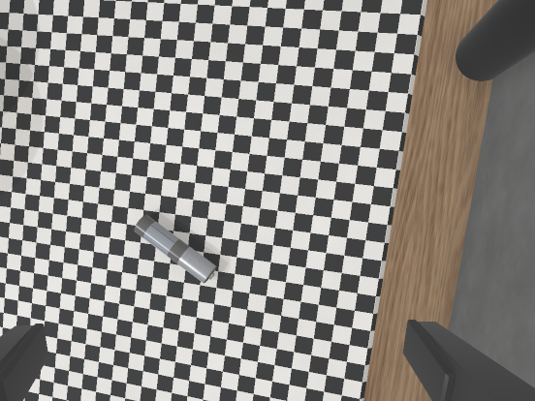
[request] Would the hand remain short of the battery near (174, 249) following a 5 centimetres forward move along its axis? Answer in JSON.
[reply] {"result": true}
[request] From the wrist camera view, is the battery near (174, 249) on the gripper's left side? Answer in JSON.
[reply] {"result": true}
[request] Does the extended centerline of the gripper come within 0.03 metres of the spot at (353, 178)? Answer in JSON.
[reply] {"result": false}
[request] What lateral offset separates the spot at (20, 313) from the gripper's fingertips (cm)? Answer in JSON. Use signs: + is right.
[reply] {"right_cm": -11.2}
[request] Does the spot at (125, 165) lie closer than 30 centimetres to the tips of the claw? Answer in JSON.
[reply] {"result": true}
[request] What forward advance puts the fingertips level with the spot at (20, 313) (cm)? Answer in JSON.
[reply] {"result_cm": 13.3}
